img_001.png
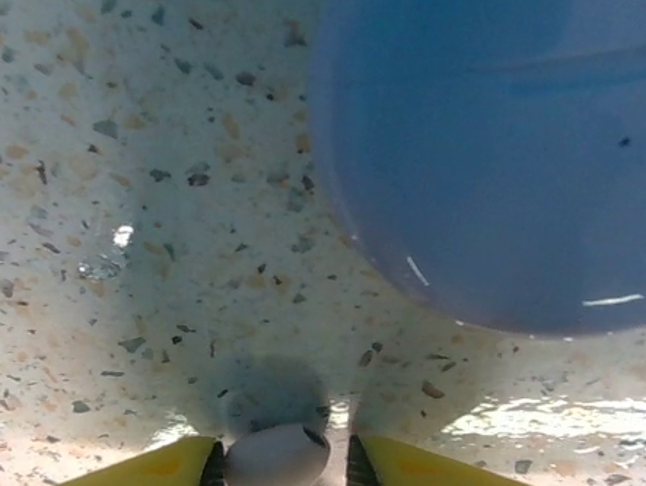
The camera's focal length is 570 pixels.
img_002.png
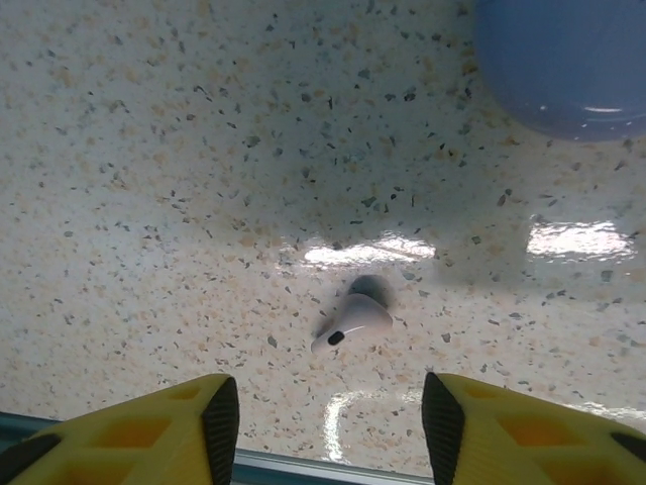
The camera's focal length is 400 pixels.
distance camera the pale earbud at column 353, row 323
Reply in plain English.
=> 11.8 cm.
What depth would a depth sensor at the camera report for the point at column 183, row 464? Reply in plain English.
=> Looks like 6.2 cm.
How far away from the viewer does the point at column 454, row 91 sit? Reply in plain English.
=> Close to 9.4 cm.
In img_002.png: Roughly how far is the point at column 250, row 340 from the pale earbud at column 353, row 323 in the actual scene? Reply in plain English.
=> My estimate is 5.0 cm.
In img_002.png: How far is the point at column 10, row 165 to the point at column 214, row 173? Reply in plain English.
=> 8.5 cm or so.
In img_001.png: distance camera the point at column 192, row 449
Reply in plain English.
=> Its depth is about 8.1 cm.
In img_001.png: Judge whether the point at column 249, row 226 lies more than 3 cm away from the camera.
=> yes
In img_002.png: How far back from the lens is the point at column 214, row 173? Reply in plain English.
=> The depth is 12.2 cm.
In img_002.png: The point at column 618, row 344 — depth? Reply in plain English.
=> I'd say 11.0 cm.
